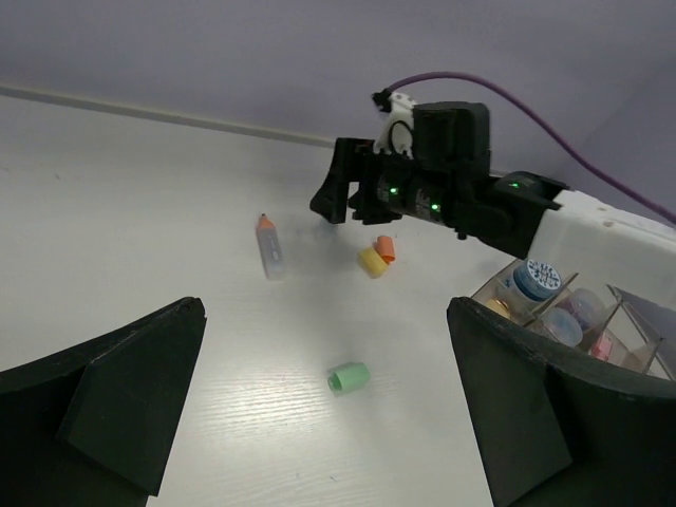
Input: Along the viewing direction, how far away is the orange pen in cm?
Output: 53.0
Input: Is it a move to the right to line the TCP up with the orange pen? Return a boolean.
Output: False
Input: By how much should the gripper move forward to bring its tips level with the green eraser in cm?
Output: 10.7
